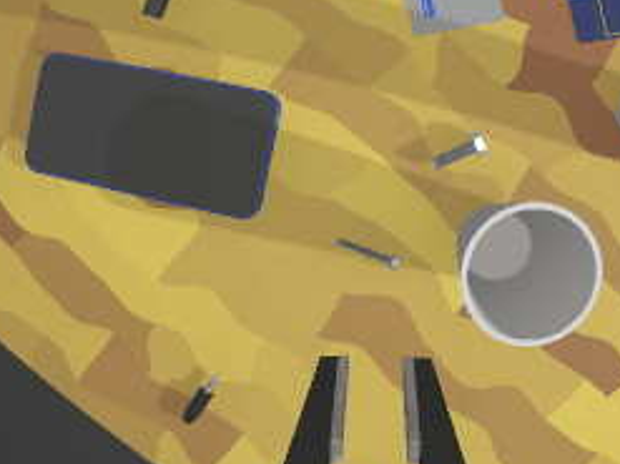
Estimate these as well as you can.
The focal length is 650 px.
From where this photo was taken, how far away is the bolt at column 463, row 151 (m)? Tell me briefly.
Around 0.351 m.

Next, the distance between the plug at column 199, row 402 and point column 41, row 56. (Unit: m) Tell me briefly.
Roughly 0.234 m.

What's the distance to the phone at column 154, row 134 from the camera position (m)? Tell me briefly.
It's 0.365 m away.

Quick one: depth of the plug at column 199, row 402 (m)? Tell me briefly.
Looks like 0.384 m.

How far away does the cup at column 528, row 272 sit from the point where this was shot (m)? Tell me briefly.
Somewhere near 0.351 m.

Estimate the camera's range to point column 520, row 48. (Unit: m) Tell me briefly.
It's 0.348 m away.

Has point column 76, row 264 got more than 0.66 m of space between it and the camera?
no

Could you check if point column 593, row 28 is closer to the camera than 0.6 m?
yes

